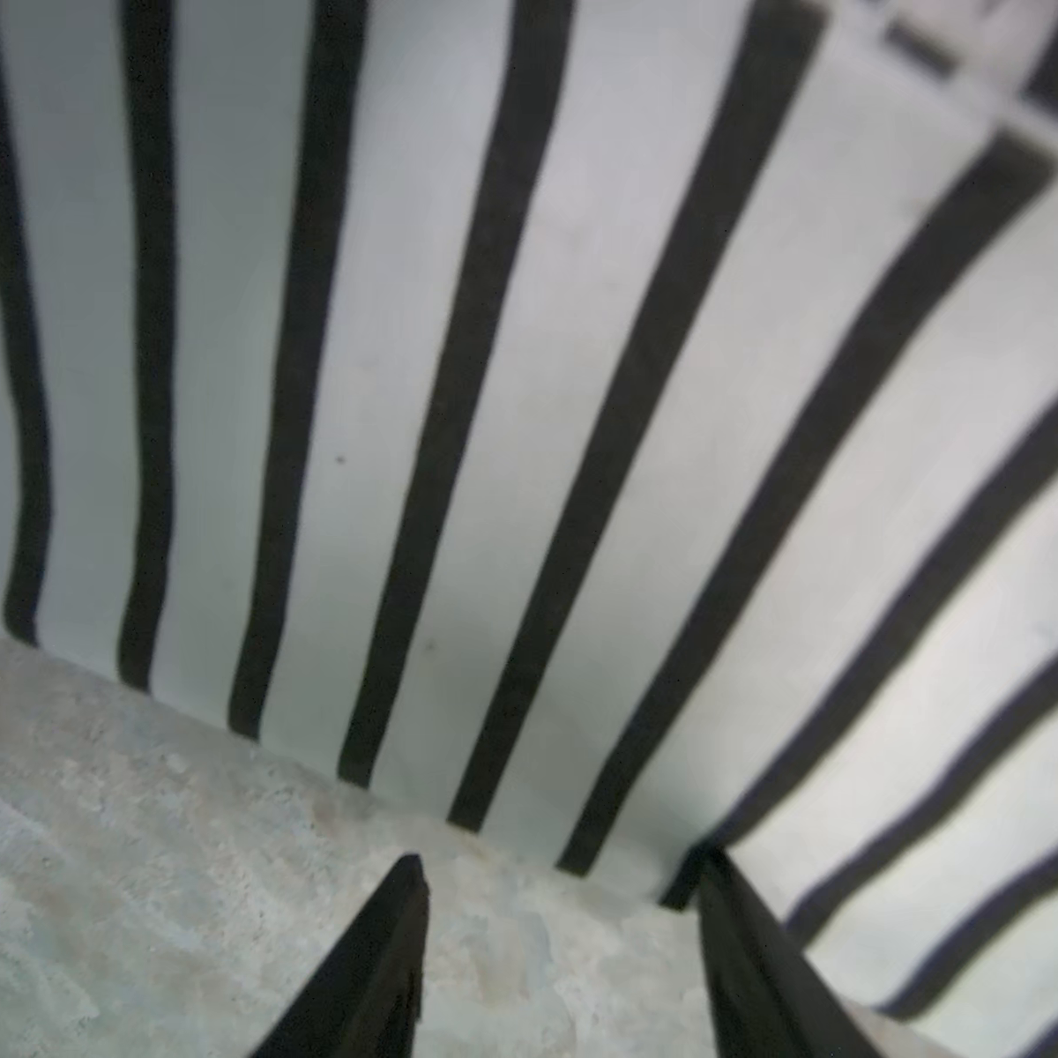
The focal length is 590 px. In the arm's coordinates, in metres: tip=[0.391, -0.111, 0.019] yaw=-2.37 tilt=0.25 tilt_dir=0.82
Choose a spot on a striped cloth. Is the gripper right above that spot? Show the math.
Striped cloth: pixel (689, 424)
Where the gripper would land: (575, 836)
Offset right in the picture ≈ 0.012 m
Offset up in the picture ≈ 0.069 m
Picture right, in the arm's axes = (cos(yaw), sin(yaw)) = (cos(-2.37), sin(-2.37)) = (-0.717, -0.697)
Picture up, in the arm's axes = (-sin(yaw), cos(yaw)) = (0.697, -0.717)
Move = offset right × picture right + offset up × picture up = 0.012 × (-0.717, -0.697) + 0.069 × (0.697, -0.717) = (0.039, -0.058) m
New position = tip + move = (0.391, -0.111) + (0.039, -0.058) = (0.430, -0.169) m
Distance to move = √(0.039² + (-0.058)²) = 0.070 m
Lined up (within 0.02 m)? 0.070 ≥ 0.02, so no
